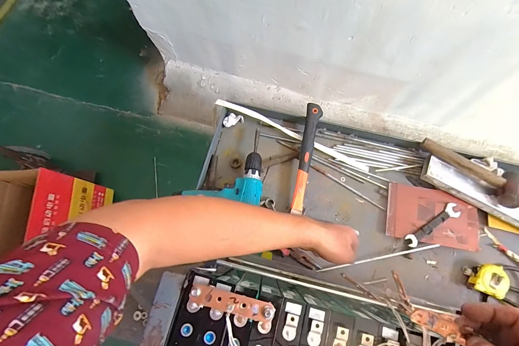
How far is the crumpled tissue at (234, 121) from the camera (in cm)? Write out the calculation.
Edges: (221, 124), (243, 116)
Real size across the view ≈ 6.2 cm
Size in pixels = √((243 - 221)² + (124 - 116)²) = 23 px
Focal length ≈ 260 px
Distance = focal length × real size / size in pixels = 260 × 6.2 / 23 = 70.1 cm
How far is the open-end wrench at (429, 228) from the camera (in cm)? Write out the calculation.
Edges: (405, 241), (457, 205)
Real size across the view ≈ 15.2 cm
Size in pixels = √((457 - 405)² + (241 - 205)²) = 63 px
Distance = focal length × real size / size in pixels = 260 × 15.2 / 63 = 62.7 cm
